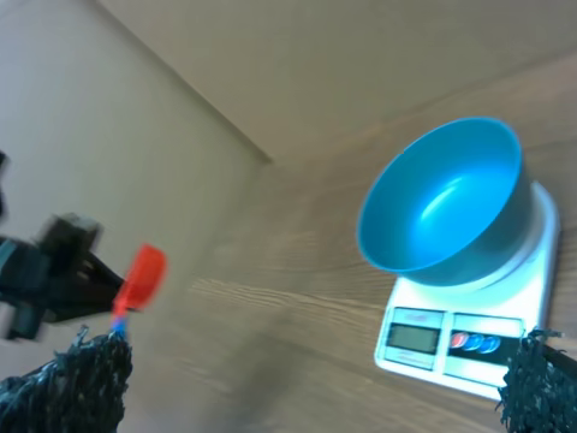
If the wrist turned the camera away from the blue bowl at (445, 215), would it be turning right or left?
left
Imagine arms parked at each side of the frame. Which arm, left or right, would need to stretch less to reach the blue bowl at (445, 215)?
right
